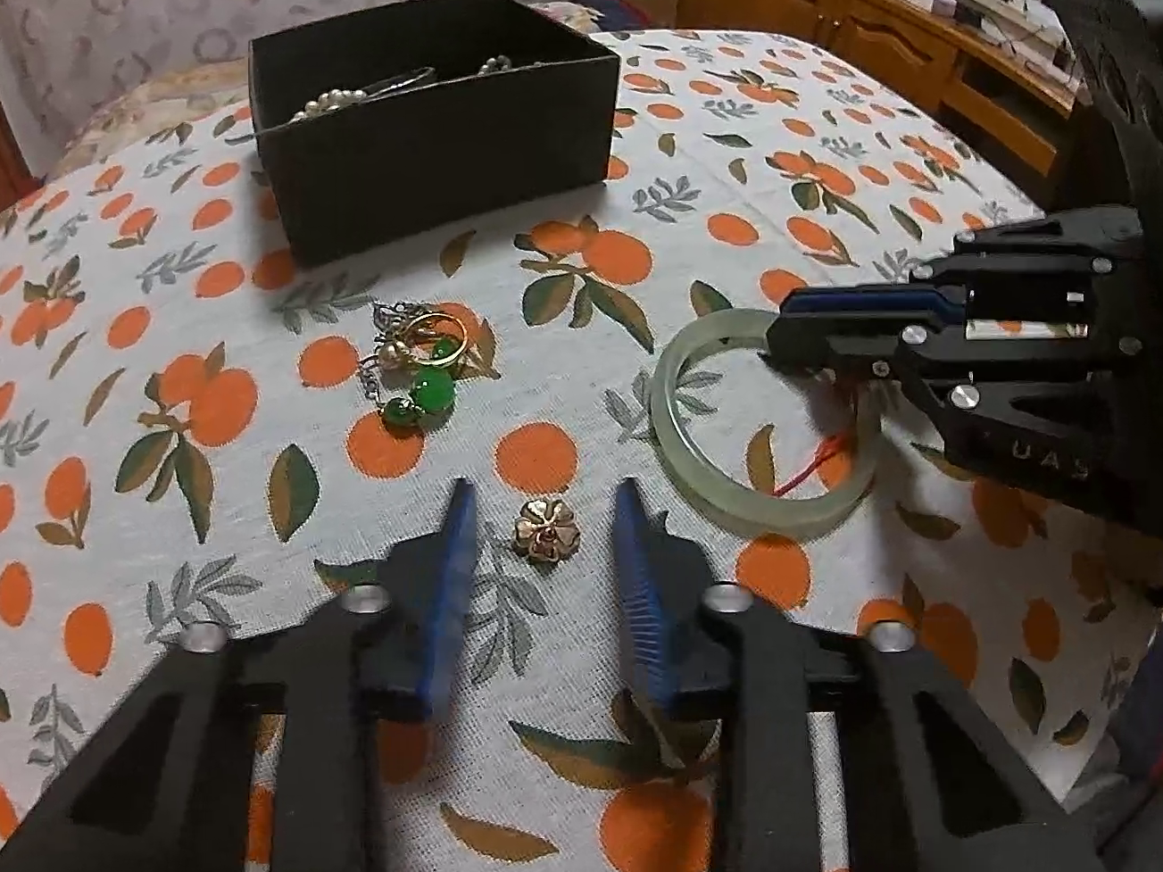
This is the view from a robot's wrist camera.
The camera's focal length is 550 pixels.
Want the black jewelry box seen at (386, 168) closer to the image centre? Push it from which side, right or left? left
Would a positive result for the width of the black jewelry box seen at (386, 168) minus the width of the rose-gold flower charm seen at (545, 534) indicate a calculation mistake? no
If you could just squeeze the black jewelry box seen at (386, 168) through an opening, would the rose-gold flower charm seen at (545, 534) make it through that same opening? yes
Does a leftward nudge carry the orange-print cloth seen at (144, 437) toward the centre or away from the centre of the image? away from the centre
